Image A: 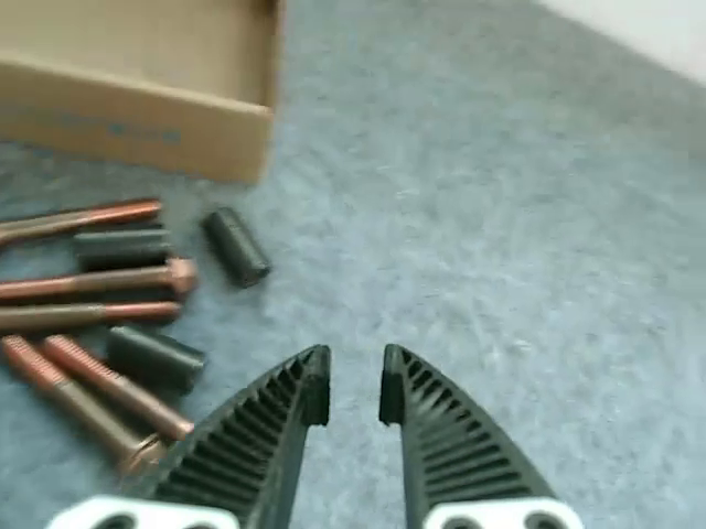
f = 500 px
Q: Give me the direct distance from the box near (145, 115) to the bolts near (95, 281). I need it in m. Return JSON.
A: {"answer_m": 0.071}
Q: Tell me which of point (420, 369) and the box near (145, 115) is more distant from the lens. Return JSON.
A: {"answer": "box near (145, 115)"}
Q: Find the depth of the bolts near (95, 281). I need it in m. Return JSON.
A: {"answer_m": 0.201}
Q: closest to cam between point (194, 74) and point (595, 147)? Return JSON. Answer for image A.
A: {"answer": "point (194, 74)"}
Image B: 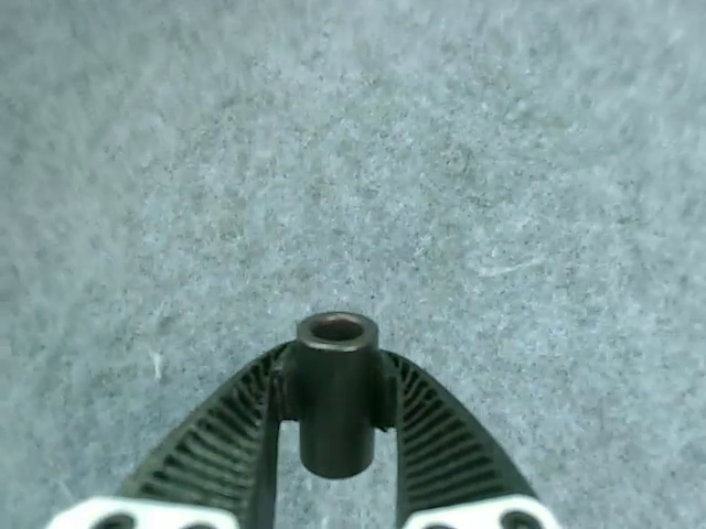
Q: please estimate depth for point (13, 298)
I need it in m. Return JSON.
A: {"answer_m": 0.209}
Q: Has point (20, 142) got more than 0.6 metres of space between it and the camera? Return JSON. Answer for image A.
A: {"answer": false}
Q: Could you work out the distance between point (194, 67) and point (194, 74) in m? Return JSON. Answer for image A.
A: {"answer_m": 0.005}
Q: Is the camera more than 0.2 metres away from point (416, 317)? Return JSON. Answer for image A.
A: {"answer": true}
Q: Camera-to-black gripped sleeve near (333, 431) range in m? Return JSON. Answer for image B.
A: {"answer_m": 0.116}
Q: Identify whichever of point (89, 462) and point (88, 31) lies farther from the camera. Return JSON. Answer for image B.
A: {"answer": "point (88, 31)"}
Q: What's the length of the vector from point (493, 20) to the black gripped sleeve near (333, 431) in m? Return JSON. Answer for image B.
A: {"answer_m": 0.173}
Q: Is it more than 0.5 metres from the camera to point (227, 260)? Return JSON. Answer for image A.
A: {"answer": false}
